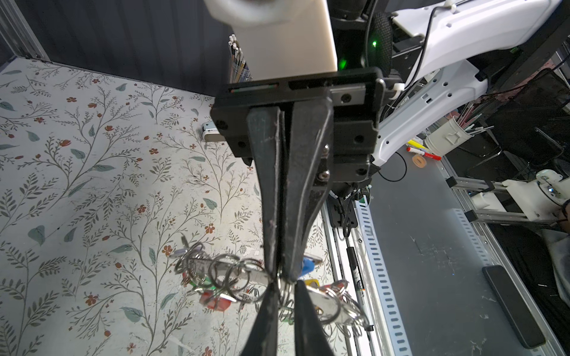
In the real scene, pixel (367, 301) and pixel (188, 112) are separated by 584 mm, point to point.
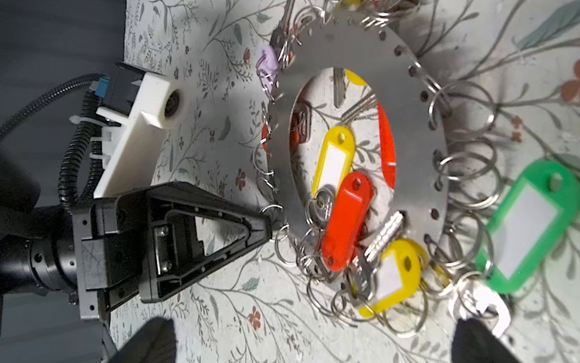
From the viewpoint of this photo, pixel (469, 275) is 154 mm away.
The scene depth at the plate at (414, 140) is 162 mm.
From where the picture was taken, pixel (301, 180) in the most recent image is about 247 mm away.
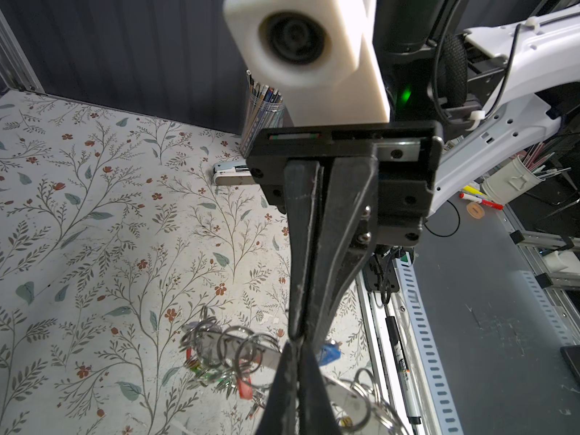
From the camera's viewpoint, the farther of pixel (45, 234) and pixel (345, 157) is pixel (45, 234).
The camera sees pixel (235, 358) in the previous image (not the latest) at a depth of 327 mm.
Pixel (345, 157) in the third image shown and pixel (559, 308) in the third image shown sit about 800 mm from each other.
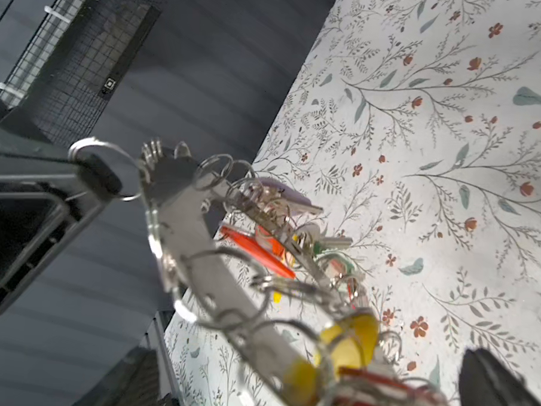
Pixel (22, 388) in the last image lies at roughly 781 mm from the camera.
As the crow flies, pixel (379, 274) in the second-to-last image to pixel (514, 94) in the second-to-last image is 332 mm.
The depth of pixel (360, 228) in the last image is 454 mm.
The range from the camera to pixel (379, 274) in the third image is 480 mm.
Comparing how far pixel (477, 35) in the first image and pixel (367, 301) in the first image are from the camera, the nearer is pixel (477, 35) in the first image.
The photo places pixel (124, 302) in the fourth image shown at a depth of 807 mm.
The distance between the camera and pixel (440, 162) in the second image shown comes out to 154 mm.
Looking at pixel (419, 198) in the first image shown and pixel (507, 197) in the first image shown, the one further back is pixel (507, 197) in the first image shown.
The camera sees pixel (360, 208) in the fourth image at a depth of 466 mm.
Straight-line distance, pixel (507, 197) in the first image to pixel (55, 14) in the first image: 1445 mm.
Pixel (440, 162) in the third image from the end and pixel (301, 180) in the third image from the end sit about 107 mm from each other.
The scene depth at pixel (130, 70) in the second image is 255 mm.
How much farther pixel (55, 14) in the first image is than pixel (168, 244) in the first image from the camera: 96 mm.
